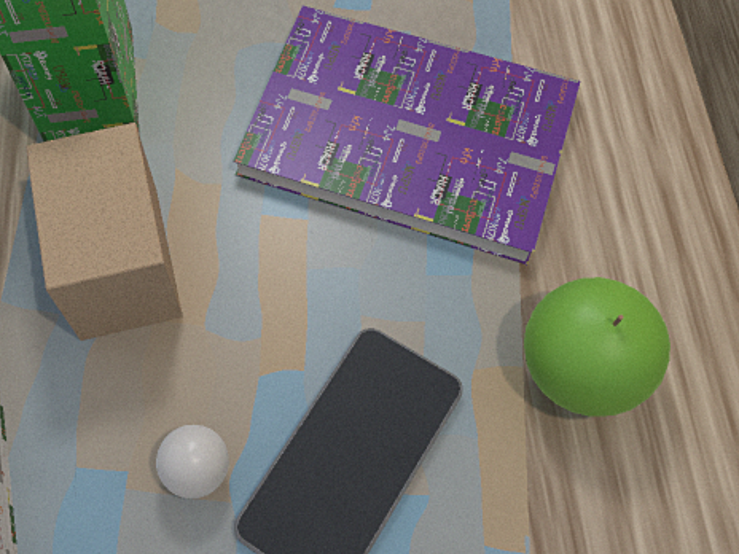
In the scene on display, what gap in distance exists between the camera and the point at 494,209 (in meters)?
0.570

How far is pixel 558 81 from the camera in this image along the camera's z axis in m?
0.612

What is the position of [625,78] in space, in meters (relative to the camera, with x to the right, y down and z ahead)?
(0.176, -0.137, 0.639)

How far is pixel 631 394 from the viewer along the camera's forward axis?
490 millimetres

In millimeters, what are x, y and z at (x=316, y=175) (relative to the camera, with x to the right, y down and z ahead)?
(-34, -65, 572)

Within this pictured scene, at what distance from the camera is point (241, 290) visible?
0.557m

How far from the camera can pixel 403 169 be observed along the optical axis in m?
0.578

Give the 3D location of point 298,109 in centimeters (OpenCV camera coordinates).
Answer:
(-4.7, -11.1, 59.2)

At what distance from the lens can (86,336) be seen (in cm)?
53.3

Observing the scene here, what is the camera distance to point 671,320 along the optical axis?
22.34 inches

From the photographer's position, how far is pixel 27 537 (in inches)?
19.30

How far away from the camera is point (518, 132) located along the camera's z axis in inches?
23.38
